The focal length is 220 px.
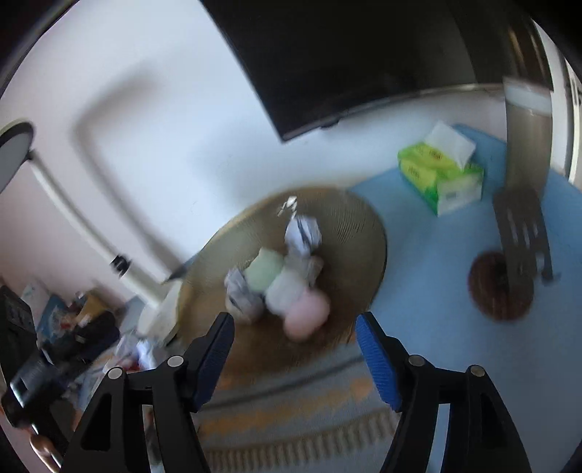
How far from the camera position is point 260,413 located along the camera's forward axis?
199mm

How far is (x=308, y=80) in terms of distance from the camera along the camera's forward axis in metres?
0.199

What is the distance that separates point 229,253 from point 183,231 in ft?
0.437

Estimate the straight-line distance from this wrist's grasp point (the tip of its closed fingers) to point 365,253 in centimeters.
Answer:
13.3

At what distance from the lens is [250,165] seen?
1.144ft

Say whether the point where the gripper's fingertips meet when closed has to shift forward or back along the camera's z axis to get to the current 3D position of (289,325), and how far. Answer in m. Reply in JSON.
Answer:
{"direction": "forward", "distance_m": 0.095}

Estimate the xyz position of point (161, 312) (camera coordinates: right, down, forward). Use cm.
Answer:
(-25.7, 10.8, 37.4)

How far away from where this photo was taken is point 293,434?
0.170m

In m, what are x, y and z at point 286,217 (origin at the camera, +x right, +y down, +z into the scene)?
(-0.010, -0.060, 0.334)

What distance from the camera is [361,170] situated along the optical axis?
39.0 cm

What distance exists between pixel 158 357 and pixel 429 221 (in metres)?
0.450

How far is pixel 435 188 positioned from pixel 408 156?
0.095 m

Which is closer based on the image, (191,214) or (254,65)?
(254,65)

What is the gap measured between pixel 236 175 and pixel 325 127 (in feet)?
0.583

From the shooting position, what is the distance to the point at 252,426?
0.189m

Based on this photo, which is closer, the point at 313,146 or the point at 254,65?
the point at 254,65

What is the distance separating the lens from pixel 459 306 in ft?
0.601

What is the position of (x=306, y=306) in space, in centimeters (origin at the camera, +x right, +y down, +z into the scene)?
(1.3, 5.1, 22.6)

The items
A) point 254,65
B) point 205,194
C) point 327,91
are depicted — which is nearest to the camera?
point 254,65

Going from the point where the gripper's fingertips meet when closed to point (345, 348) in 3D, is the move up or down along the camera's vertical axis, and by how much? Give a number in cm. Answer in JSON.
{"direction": "down", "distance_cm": 5.8}

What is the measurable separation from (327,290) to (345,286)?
22mm

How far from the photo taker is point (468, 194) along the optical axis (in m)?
0.245

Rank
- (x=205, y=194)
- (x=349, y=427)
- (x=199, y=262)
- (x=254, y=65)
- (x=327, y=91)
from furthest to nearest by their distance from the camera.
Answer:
1. (x=205, y=194)
2. (x=199, y=262)
3. (x=327, y=91)
4. (x=254, y=65)
5. (x=349, y=427)

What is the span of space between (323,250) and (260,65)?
242 millimetres

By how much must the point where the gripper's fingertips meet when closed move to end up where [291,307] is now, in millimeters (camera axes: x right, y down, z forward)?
(-3, 17, 103)

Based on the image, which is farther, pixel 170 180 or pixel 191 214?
pixel 191 214

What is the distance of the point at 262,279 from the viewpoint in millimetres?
266
